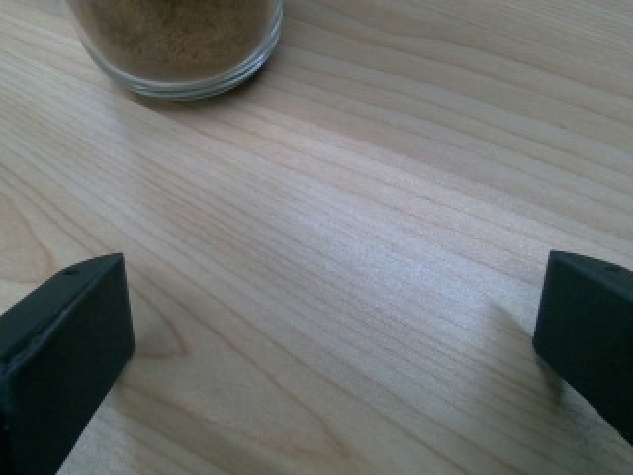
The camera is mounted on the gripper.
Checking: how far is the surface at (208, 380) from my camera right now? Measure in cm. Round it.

7

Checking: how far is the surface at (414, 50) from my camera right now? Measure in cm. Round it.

11

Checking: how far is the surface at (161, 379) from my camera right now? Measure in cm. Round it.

7

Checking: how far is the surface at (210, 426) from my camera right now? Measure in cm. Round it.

7

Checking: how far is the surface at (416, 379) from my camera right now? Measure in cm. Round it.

7

